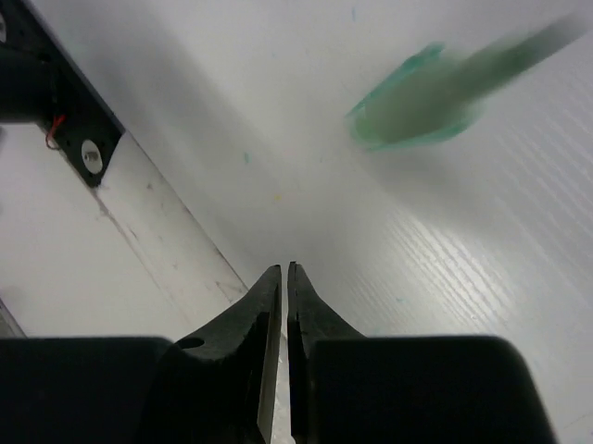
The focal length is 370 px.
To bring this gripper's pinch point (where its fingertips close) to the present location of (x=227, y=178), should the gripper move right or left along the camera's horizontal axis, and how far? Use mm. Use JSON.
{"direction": "left", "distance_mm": 44}

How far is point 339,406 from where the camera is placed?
0.031 metres

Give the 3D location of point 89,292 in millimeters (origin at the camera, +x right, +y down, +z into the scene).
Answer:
(-241, 79, 420)

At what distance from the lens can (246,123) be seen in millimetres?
232

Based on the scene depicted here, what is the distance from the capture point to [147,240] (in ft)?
1.071

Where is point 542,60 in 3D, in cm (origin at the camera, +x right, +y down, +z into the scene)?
(9.8, -6.6, 14.5)

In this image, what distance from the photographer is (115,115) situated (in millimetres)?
302

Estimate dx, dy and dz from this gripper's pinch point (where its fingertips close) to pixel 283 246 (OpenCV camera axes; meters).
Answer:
(-0.005, -0.005, 0.095)

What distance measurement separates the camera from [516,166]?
160 mm

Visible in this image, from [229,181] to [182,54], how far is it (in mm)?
90

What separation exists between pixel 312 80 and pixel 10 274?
56.4 centimetres

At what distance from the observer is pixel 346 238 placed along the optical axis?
217 mm

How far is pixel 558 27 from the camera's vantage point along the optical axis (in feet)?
0.460

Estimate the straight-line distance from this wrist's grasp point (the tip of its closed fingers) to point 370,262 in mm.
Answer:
79

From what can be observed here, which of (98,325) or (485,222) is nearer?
(485,222)

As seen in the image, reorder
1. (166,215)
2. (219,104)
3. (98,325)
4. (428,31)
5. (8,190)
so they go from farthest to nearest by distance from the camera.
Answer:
1. (8,190)
2. (98,325)
3. (166,215)
4. (219,104)
5. (428,31)

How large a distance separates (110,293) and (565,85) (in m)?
0.420

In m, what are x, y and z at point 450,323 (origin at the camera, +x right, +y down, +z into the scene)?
(0.082, 0.053, 0.197)

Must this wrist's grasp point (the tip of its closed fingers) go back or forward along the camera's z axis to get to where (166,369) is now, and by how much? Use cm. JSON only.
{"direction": "back", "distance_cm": 11.6}

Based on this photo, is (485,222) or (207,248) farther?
(207,248)

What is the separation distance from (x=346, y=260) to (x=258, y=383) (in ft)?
0.525

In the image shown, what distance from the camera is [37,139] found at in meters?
0.392

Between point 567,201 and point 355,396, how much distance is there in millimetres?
166

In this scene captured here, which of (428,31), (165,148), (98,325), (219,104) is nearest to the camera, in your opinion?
(428,31)

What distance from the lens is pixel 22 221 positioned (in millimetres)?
468

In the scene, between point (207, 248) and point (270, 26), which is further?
point (207, 248)

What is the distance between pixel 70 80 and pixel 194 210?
0.162m
